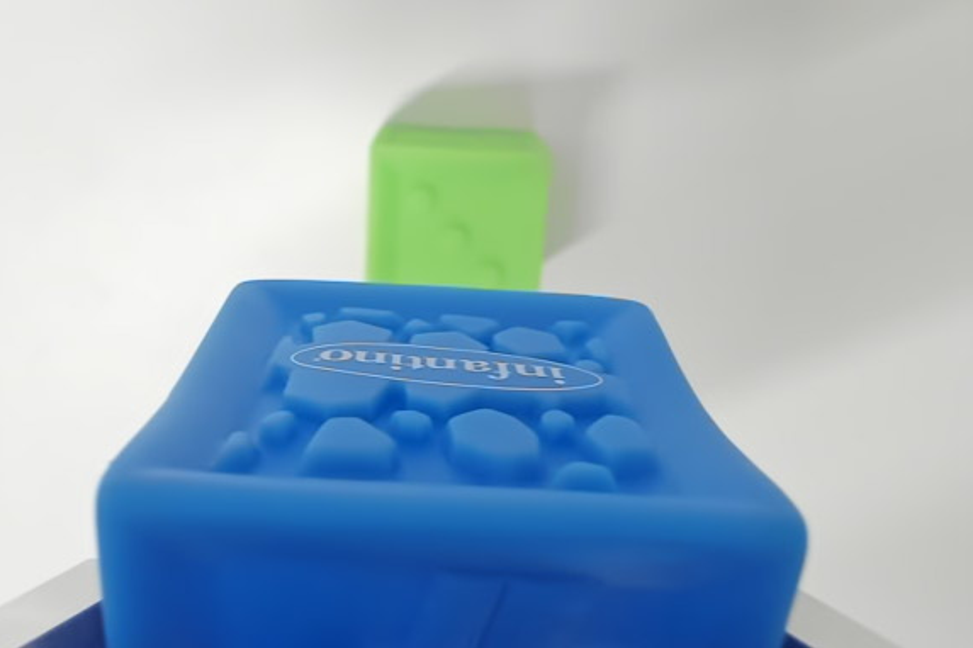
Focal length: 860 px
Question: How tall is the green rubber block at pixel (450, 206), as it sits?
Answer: I'd say 5 cm.

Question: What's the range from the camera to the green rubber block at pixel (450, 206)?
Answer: The depth is 26 cm.

